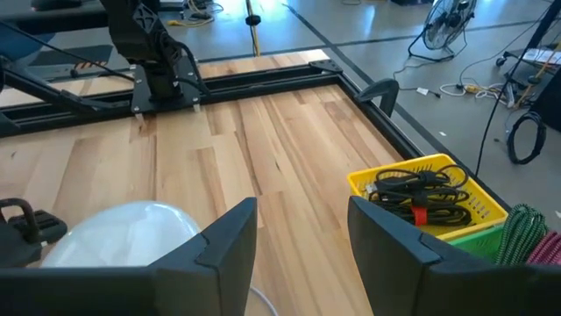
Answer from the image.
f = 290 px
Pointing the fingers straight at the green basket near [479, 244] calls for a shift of 8.0 inches to the right and 5.3 inches down.
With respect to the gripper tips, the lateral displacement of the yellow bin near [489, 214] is 9.4 inches to the right.
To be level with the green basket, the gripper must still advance 6.0 inches.
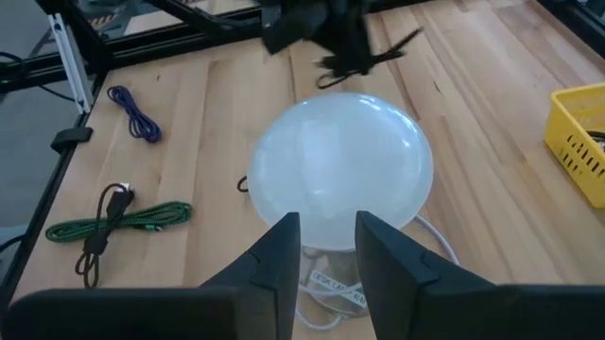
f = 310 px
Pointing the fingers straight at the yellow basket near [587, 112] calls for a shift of 11.0 inches to the right and 0.2 inches up.
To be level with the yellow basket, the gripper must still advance 8.3 inches.
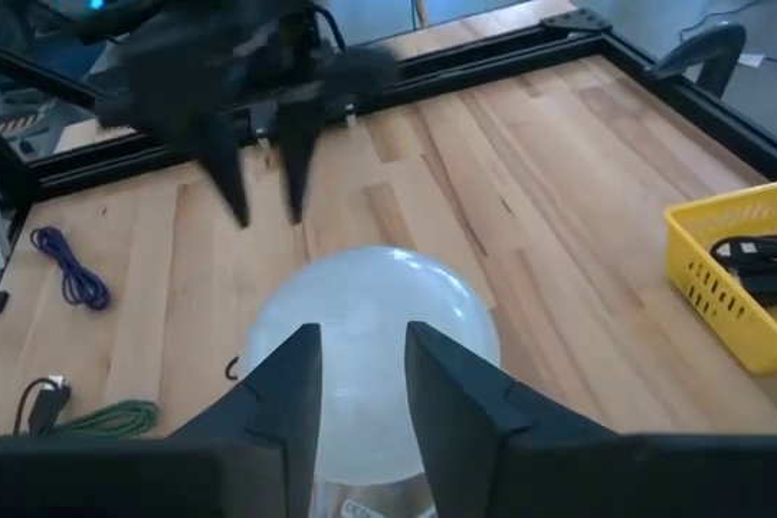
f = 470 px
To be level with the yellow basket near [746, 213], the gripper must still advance 8.4 inches.
